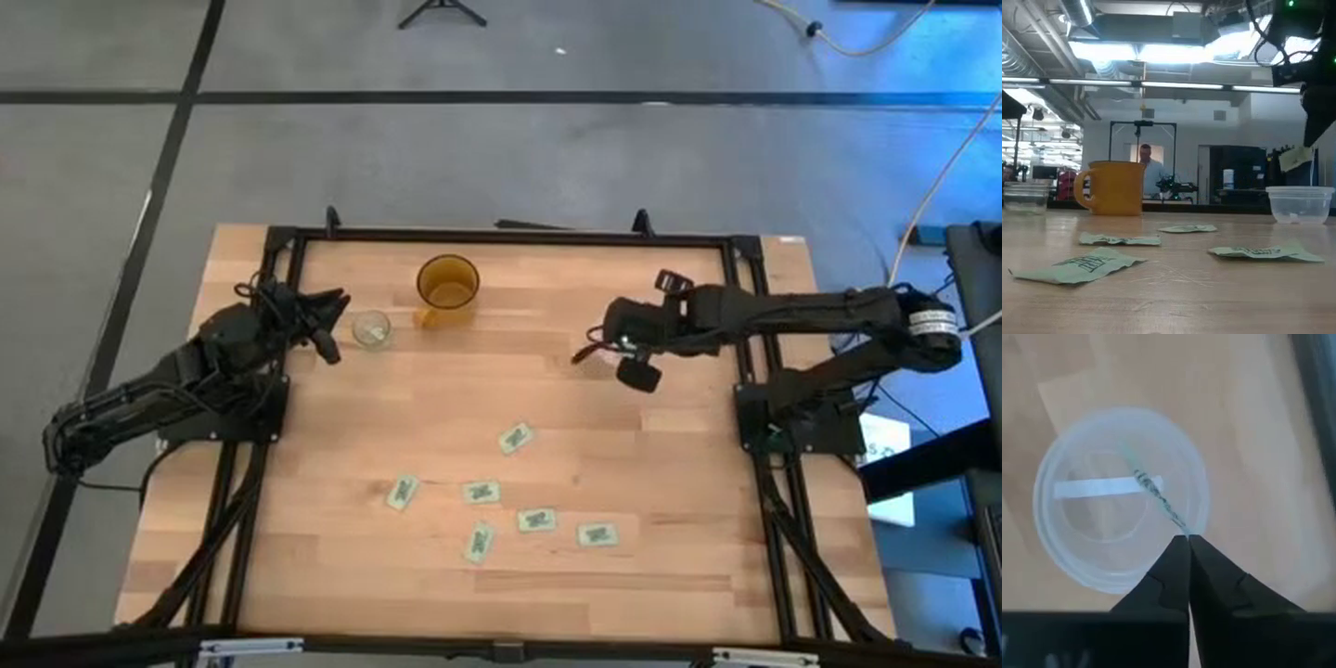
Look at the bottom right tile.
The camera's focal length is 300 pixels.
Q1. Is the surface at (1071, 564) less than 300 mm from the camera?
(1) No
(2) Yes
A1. (2)

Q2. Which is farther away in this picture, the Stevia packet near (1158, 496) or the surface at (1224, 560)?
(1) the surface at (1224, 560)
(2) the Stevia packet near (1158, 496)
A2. (2)

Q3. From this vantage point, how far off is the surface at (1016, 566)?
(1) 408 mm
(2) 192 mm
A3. (2)

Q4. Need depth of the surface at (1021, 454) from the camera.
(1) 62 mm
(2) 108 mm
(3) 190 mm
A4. (3)

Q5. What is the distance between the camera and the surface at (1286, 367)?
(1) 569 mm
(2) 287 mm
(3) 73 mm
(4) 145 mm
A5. (2)

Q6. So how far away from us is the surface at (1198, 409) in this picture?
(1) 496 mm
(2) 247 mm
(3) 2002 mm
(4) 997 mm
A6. (2)

